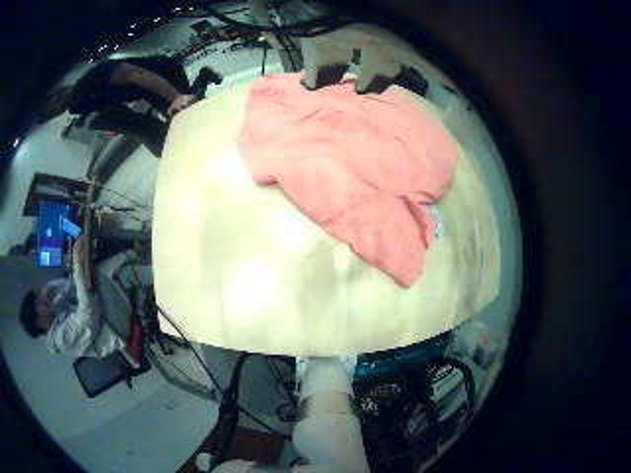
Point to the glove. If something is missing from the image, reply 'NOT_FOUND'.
NOT_FOUND
Where along the depth axis is the surface at (310,233), counting from the camera, in mm? Number only.
241
Tell me how far into the scene the surface at (162,194) sits, measured from the camera. Use mm. Number only.
349
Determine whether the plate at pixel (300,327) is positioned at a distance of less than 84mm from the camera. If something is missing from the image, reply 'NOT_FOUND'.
NOT_FOUND
I want to know how far the table at pixel (257,276) is from the camera. Use mm. Number only. If something is missing from the image, reply 'NOT_FOUND'.
270
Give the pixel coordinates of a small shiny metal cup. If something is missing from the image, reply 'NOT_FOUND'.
NOT_FOUND
